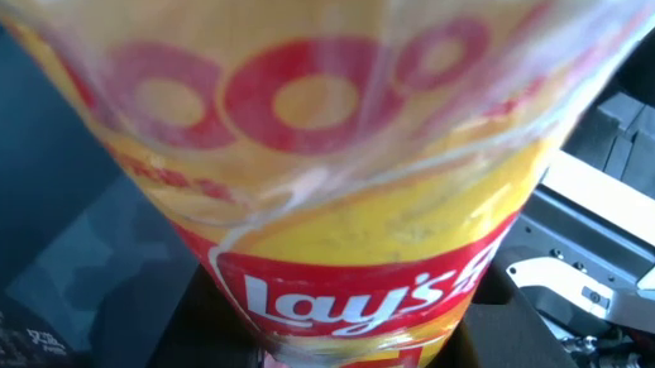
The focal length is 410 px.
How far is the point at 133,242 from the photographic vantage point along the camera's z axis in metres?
0.24

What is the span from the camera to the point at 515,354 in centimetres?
7.0

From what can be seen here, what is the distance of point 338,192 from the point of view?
4.5cm

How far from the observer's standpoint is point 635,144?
1.446 ft

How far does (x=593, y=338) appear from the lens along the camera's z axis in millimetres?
356

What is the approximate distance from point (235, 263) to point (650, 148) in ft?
1.69

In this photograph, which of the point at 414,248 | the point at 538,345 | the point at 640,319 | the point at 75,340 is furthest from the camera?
the point at 640,319

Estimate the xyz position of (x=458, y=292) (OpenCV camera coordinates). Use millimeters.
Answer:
(19, 16, 61)

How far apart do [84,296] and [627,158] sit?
0.49 m

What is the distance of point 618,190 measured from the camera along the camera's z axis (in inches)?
16.39

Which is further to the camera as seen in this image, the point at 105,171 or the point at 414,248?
the point at 105,171

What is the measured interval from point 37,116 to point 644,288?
52.3cm

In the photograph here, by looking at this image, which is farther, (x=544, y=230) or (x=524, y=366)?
(x=544, y=230)

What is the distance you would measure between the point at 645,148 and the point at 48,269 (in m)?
0.54

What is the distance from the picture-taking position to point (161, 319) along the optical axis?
0.23m

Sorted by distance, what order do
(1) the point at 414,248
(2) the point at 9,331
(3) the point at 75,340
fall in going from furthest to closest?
(3) the point at 75,340, (2) the point at 9,331, (1) the point at 414,248

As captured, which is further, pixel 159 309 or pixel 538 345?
pixel 159 309

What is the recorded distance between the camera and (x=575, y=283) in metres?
0.38

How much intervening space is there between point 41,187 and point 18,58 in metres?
0.11

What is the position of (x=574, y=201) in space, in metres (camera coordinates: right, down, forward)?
(0.235, 0.017, 0.408)

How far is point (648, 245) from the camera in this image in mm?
400

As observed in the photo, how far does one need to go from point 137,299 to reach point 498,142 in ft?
0.78

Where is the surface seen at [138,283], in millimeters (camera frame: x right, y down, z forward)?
(-111, 59, 235)
